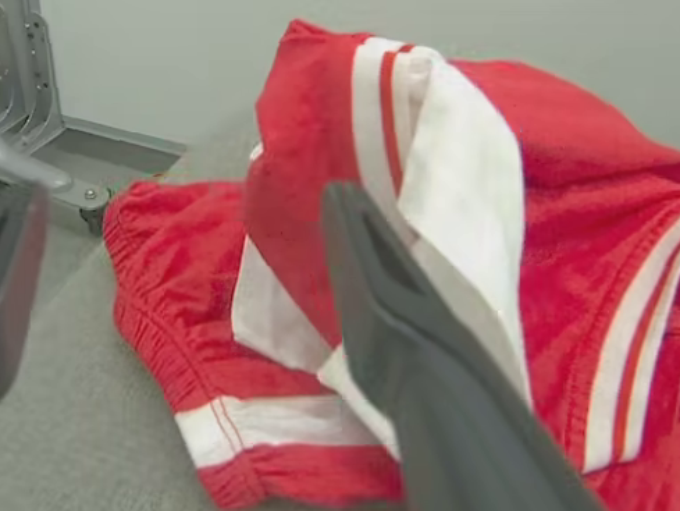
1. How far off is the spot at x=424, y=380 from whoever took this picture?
8 centimeters
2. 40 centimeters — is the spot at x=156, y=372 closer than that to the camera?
Yes
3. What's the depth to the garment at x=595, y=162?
26 centimeters
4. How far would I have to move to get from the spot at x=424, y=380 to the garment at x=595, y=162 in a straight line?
20 centimeters
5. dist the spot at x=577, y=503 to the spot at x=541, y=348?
19 centimeters
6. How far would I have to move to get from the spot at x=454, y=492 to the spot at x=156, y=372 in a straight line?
20 centimeters
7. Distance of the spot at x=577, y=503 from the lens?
7 centimeters
